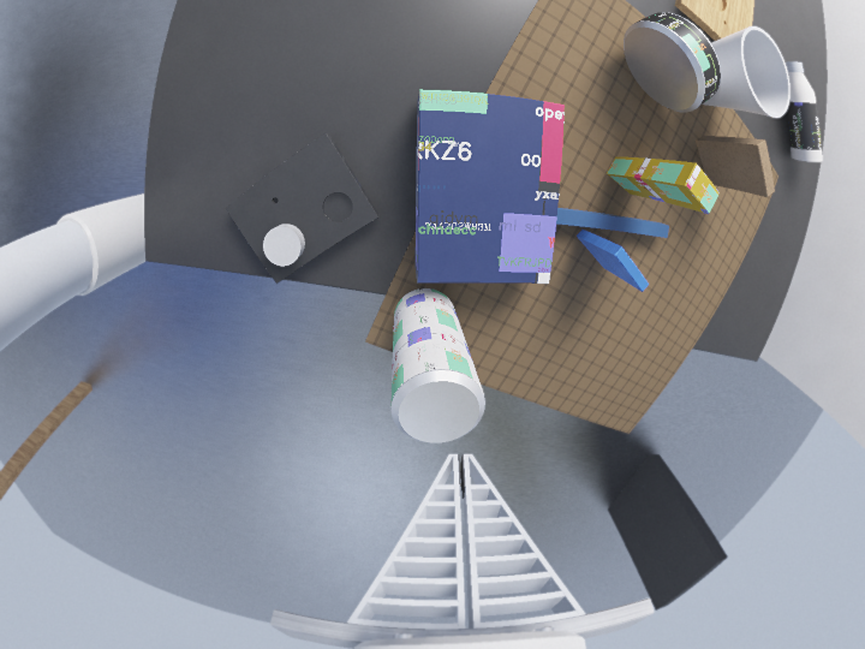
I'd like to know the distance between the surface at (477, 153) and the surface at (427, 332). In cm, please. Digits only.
12.5
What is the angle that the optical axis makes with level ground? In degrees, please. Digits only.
64
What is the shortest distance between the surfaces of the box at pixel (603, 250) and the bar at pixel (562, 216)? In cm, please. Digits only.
0.4
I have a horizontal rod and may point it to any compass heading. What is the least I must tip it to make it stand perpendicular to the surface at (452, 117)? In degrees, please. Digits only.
90
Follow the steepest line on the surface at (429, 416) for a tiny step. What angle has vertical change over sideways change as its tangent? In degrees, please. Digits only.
0
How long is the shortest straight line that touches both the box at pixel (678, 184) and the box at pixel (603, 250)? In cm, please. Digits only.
5.5
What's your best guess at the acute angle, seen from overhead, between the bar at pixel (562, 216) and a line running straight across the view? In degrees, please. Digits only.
2
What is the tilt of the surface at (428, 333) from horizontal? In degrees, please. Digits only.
90
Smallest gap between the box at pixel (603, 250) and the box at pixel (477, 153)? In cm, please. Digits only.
3.9
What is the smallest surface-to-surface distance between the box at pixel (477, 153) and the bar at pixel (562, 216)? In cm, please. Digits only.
0.7
